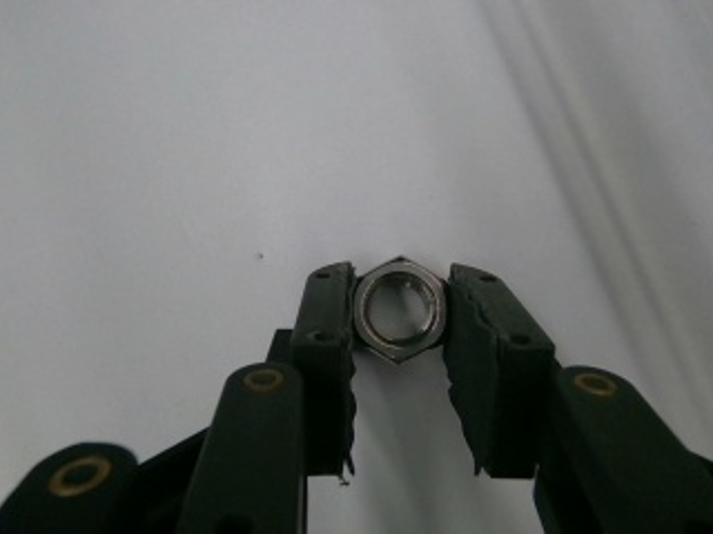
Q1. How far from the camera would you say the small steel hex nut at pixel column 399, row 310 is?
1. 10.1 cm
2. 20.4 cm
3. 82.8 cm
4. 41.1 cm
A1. 1. 10.1 cm

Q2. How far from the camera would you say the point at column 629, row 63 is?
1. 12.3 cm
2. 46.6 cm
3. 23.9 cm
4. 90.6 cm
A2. 1. 12.3 cm

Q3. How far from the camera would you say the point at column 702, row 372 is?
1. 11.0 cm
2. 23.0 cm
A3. 1. 11.0 cm

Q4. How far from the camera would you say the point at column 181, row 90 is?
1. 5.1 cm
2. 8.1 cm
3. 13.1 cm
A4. 3. 13.1 cm

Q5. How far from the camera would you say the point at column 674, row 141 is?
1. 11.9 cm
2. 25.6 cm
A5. 1. 11.9 cm

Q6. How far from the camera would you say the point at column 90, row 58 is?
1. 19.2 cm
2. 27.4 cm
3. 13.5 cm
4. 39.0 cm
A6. 3. 13.5 cm

